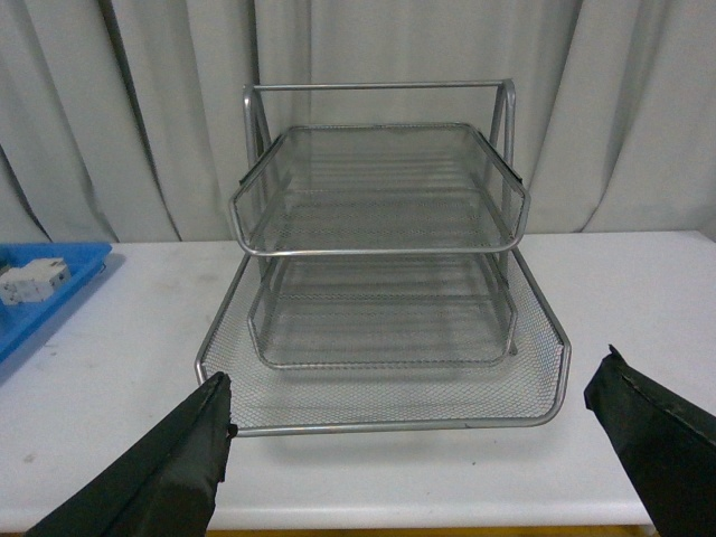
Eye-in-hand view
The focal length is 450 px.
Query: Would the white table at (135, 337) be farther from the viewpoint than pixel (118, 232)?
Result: nope
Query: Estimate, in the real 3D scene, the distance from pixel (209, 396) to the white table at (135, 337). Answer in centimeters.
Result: Straight line: 49.9 cm.
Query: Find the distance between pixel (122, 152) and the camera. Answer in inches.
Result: I'd estimate 24.5 in.
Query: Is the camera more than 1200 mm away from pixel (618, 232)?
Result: nope
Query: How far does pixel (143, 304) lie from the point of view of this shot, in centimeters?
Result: It's about 57.9 cm away.
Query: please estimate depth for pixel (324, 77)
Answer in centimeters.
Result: Looks like 58.3 cm.
